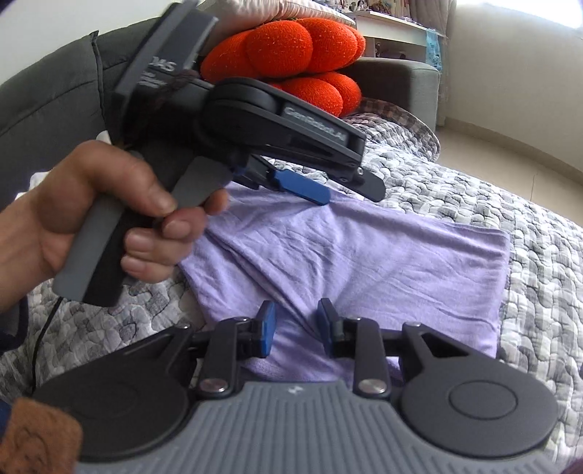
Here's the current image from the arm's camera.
[INFO] measured depth of the point at (402, 154) (m): 0.344
[INFO] z offset the point at (112, 252) from the point at (337, 350) (m): 0.028
[INFO] estimated depth of the point at (412, 115) (m): 0.522
[INFO] real distance the point at (348, 330) to the point at (402, 154) (m): 0.320
[INFO] the point at (139, 313) camera depth (m): 0.175
[INFO] the point at (348, 330) camera depth (m): 0.098
